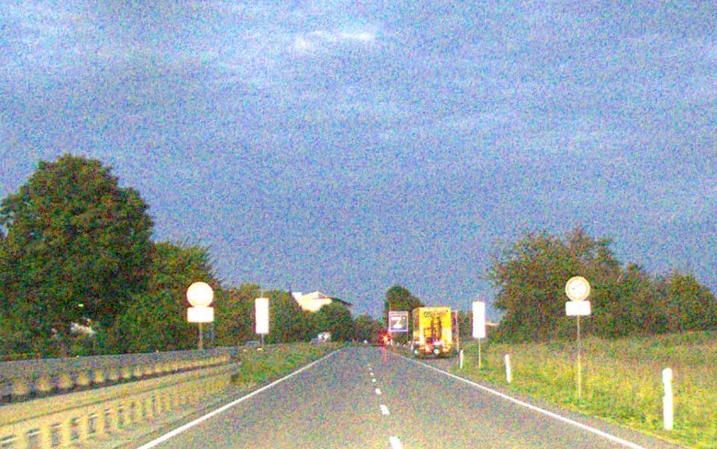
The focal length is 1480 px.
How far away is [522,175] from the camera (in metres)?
38.3

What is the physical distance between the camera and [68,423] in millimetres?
20597

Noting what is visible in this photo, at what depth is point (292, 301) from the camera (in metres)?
77.2

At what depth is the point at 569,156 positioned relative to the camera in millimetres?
38029

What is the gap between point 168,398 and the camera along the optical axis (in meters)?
31.1

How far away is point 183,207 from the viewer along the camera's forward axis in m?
37.8

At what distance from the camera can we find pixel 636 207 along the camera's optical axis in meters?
37.6

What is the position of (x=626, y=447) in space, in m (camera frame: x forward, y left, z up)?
(21.06, -3.88, -3.06)

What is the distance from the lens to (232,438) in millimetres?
22714

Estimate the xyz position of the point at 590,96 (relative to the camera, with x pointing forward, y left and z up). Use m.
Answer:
(37.86, -5.92, 3.10)

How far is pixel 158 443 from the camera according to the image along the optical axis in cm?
2164
